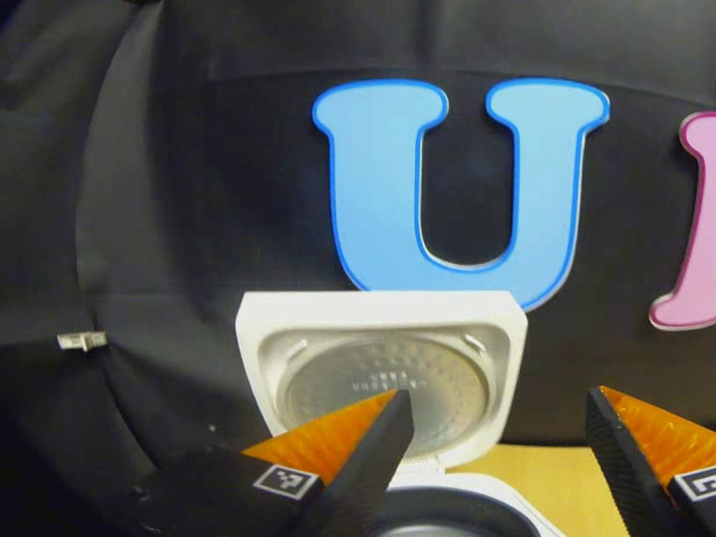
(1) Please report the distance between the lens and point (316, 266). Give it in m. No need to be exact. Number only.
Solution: 0.49
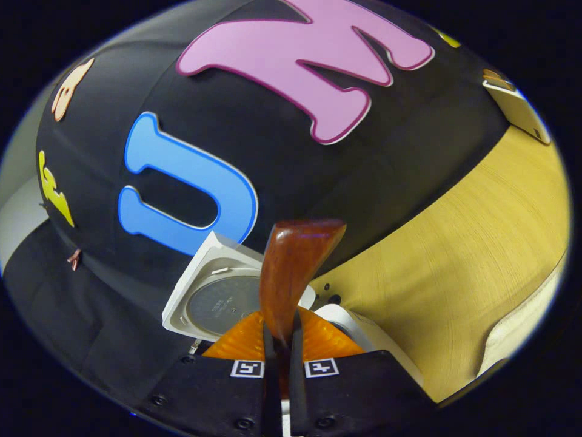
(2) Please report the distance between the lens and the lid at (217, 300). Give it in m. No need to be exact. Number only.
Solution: 0.26
